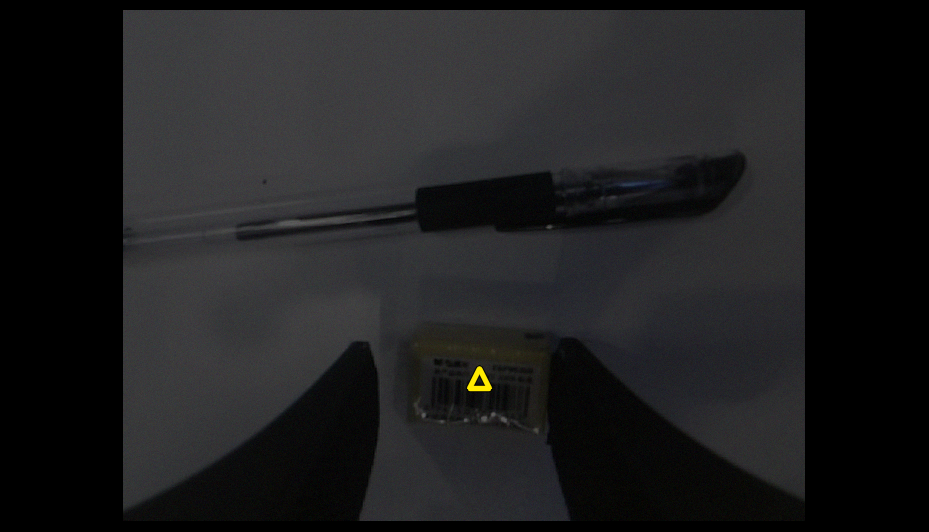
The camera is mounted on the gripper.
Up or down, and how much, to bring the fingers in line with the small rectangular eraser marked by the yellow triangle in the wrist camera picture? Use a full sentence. In the gripper's frame, the small rectangular eraser marked by the yellow triangle sits relative to its pointing line, up or down, at 0.2 cm down.
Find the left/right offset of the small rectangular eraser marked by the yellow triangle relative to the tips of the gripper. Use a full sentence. Measured left/right from the fingertips, the small rectangular eraser marked by the yellow triangle sits 0.4 cm to the right.
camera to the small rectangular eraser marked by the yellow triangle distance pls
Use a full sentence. From the look of it, the small rectangular eraser marked by the yellow triangle is 11.7 cm from the camera.
